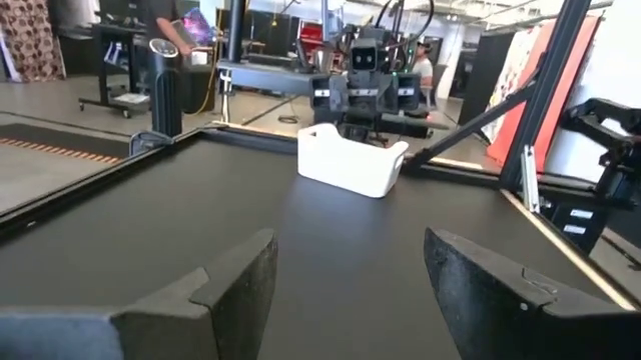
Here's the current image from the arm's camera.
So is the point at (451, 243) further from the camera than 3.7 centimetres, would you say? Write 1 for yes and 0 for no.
1
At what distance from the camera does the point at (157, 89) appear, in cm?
150.7 centimetres
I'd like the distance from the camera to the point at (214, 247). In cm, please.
38.2 centimetres
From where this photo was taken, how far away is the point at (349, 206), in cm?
54.1 centimetres
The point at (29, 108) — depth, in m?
3.729 metres
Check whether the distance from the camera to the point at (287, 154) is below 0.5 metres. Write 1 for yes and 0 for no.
0
